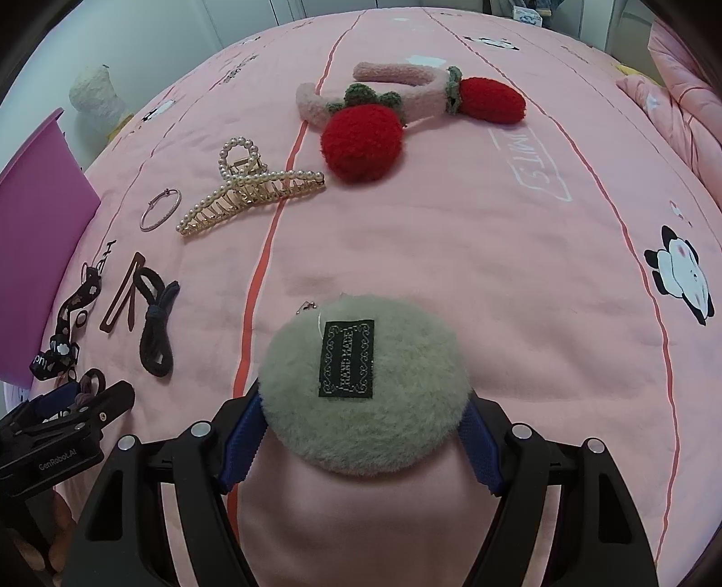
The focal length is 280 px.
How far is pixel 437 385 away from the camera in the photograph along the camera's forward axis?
83 millimetres

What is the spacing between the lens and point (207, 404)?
0.117 metres

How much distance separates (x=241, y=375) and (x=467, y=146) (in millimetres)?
210

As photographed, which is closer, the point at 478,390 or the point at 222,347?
the point at 478,390

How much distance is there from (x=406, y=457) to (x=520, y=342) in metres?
0.073

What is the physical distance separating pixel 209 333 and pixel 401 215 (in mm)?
125

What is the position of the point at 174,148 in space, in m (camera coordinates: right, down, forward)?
(-0.240, -0.192, 0.264)

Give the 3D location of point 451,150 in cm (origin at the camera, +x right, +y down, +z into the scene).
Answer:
(6.5, -10.4, 17.5)

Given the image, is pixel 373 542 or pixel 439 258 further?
pixel 439 258

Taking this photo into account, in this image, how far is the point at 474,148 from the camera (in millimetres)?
175

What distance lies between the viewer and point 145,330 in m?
0.133

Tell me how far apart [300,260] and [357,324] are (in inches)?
2.74

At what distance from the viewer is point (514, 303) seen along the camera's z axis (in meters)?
0.119

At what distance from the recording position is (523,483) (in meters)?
0.049

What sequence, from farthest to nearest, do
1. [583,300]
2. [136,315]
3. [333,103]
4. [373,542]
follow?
1. [333,103]
2. [136,315]
3. [583,300]
4. [373,542]

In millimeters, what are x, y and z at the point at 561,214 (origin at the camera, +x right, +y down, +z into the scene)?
(128, -53, 139)

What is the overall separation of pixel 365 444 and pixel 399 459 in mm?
13

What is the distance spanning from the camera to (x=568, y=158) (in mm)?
165

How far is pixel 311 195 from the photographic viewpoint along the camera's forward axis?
172mm

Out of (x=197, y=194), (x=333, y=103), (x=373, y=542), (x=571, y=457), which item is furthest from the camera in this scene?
(x=197, y=194)

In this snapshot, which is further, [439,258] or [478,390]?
[439,258]

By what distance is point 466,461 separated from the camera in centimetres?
9.2

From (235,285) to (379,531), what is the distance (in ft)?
0.474
